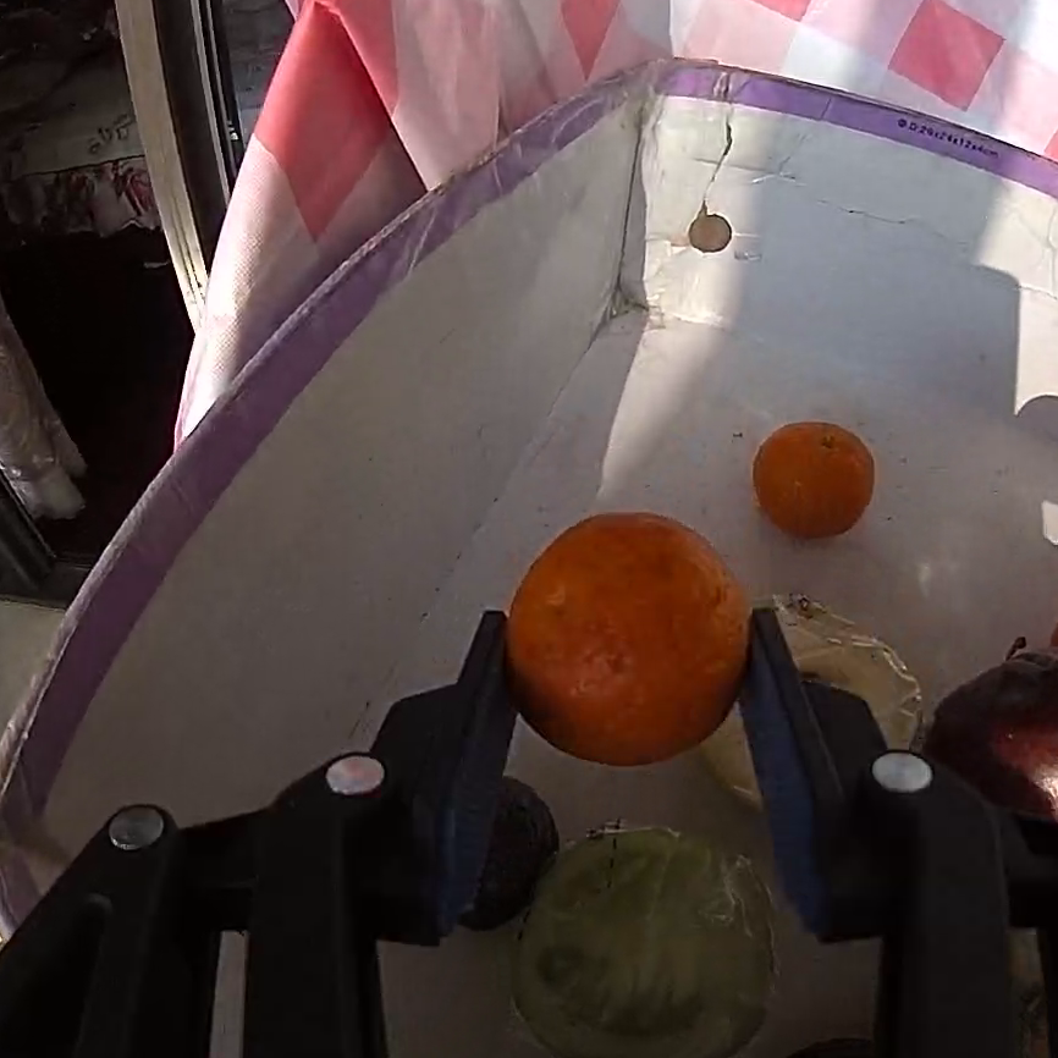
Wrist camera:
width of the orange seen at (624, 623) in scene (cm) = 4
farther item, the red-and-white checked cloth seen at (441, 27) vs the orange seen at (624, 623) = red-and-white checked cloth
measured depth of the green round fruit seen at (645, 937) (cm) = 13
